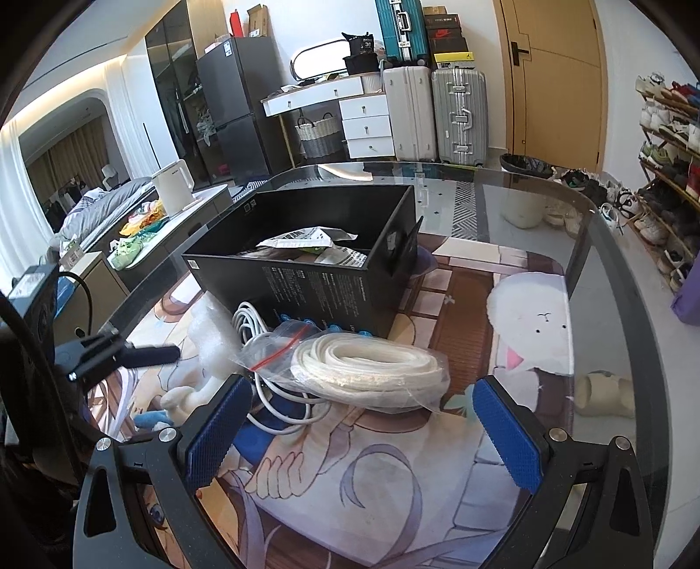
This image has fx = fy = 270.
what depth is the point at (159,269) at
No need to be exact. Write numbers in words.
Answer:
three hundred sixty-four millimetres
Distance between the point at (205,338) and the point at (494,395) please
No need to be exact. Write numbers in words.
Answer:
one hundred sixty-eight millimetres
Straight-line distance, the point at (159,269) to the point at (539,105)? No need to be exact. Write numbers in words.
Answer:
two thousand four hundred sixty-eight millimetres
